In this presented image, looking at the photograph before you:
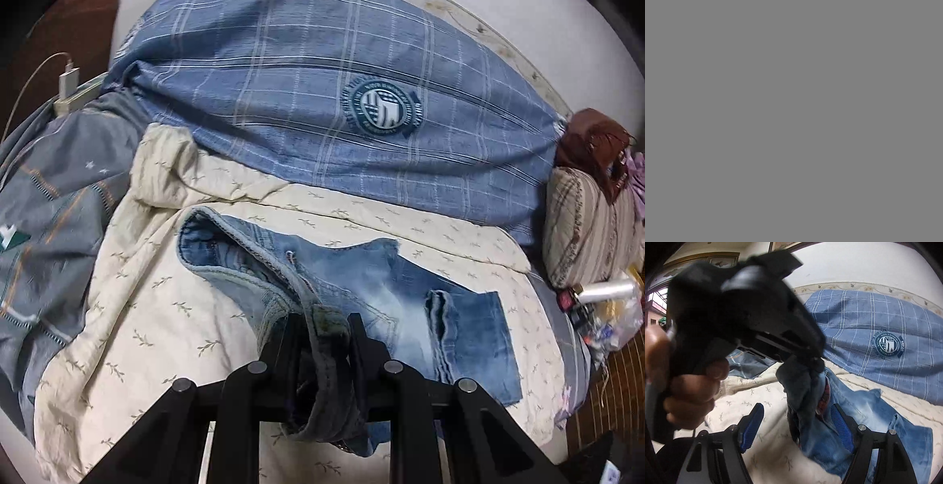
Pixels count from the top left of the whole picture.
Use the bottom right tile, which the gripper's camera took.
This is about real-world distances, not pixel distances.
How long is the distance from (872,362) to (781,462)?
1.511 feet

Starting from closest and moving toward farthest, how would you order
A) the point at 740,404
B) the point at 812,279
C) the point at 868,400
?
the point at 868,400, the point at 740,404, the point at 812,279

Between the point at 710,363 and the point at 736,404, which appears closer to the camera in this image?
the point at 710,363

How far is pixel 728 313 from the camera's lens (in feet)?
0.138

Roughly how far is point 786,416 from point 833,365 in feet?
1.071

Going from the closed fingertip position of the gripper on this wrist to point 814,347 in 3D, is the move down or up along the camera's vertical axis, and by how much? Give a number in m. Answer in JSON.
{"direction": "up", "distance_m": 0.055}

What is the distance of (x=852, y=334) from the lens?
45.2 centimetres

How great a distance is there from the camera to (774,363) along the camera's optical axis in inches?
16.82

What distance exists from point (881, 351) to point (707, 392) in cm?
51.1

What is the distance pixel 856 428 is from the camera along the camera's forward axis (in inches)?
2.79

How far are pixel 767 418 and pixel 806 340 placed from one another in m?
0.201

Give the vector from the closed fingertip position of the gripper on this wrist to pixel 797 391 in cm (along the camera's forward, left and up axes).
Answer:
(0.2, -0.1, 1.6)

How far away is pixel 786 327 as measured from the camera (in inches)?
2.42

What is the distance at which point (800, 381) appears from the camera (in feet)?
0.434

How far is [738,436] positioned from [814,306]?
25.94 inches

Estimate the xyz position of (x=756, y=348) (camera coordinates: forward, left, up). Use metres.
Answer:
(0.128, 0.047, 0.029)

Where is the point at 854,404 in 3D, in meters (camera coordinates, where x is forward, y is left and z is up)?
(0.225, -0.130, -0.070)

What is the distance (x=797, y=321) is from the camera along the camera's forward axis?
0.182 feet

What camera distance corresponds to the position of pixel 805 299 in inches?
36.07

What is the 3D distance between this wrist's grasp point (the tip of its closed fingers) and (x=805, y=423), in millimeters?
30

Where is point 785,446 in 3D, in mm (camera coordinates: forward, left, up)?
(168, 18, -125)

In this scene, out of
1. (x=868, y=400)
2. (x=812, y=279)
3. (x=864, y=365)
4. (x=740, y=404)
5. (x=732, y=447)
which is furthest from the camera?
(x=812, y=279)

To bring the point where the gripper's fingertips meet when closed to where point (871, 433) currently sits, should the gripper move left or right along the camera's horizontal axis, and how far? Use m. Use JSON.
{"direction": "right", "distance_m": 0.055}

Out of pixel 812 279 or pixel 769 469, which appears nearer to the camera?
pixel 769 469

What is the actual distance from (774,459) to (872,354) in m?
0.479

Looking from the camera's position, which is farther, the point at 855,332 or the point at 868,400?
the point at 855,332

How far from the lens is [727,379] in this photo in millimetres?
291
